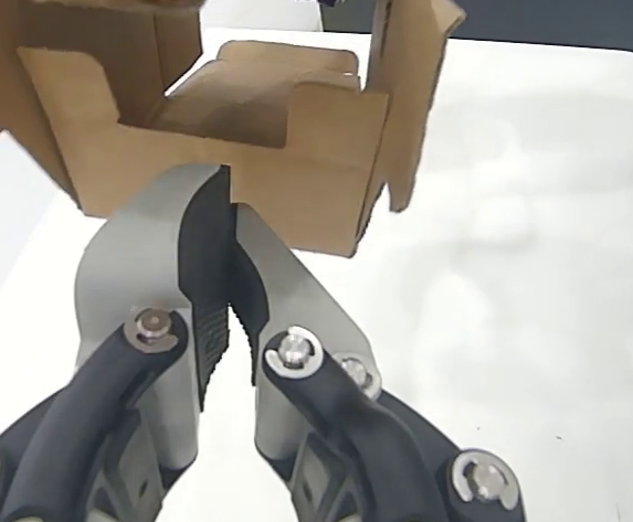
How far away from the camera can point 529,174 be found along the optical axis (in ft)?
1.71

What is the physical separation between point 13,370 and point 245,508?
26.7 centimetres

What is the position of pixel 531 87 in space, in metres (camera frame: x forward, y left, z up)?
(0.565, -0.220, 0.178)

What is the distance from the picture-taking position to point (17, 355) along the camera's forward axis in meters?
0.50

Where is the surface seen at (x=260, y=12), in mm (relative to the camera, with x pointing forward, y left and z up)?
(1718, 182, 842)

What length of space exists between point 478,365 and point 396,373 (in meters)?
0.06

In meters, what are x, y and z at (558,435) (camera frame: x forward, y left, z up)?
(0.424, -0.174, -0.126)

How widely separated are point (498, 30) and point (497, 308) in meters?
1.00

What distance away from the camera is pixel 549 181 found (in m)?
0.52

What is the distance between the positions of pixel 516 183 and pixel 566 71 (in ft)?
0.49

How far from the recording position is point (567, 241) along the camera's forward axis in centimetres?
48.9

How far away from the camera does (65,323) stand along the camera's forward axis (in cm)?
51.3

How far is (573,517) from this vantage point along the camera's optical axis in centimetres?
39.9

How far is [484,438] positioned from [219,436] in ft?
0.68

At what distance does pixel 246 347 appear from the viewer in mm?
483

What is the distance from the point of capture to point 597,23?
1.17m

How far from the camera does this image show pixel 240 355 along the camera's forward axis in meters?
0.48
